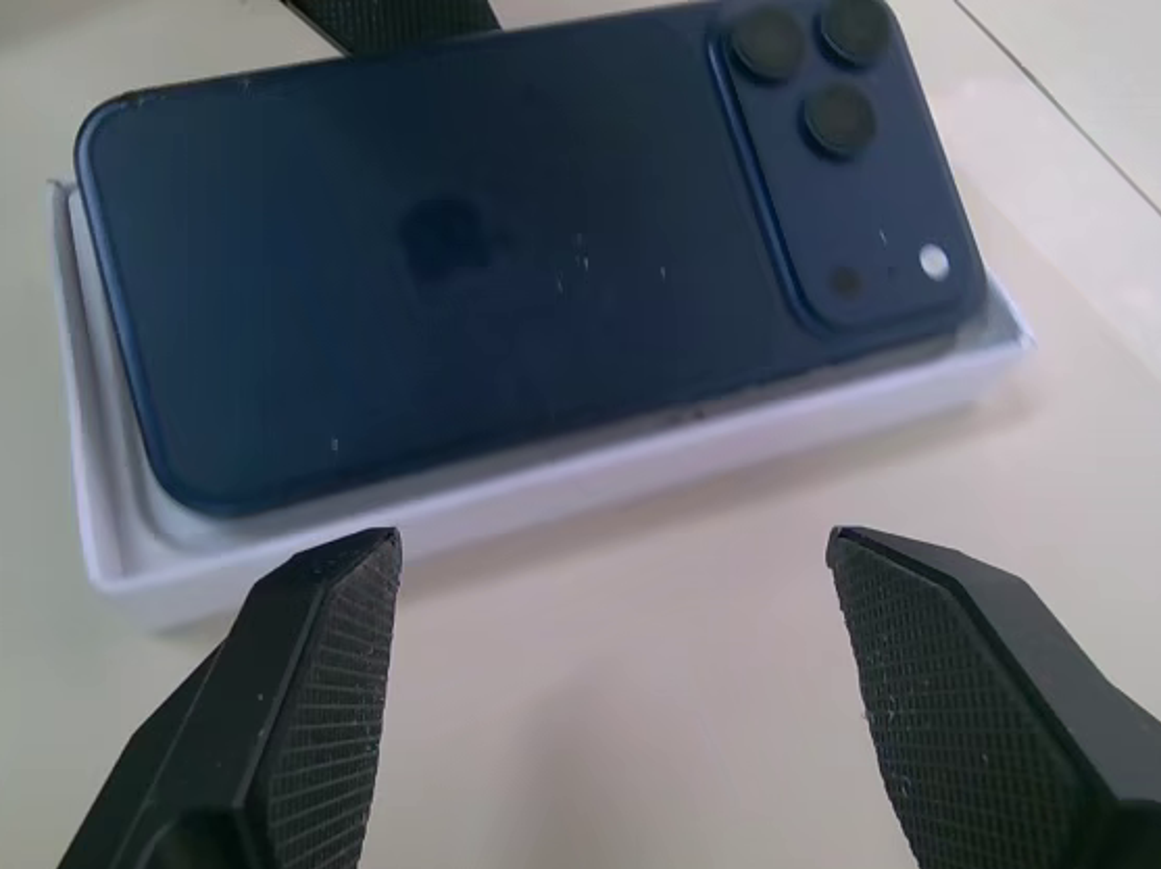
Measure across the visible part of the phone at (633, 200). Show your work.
Physical span ≈ 15.1 cm
Opposite edges: (116, 321), (932, 131)
Span in pixels = √((932 - 116)² + (321 - 131)²) = 838 px
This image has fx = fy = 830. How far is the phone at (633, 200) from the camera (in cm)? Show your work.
Depth = focal length · physical span / span in pixels = 830 · 15.1 / 838 = 15.0 cm
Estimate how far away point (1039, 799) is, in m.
0.061
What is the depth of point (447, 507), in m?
0.141
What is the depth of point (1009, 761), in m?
0.064
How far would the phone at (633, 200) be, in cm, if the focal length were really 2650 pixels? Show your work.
Depth = focal length · physical span / span in pixels = 2650 · 15.1 / 838 = 47.8 cm
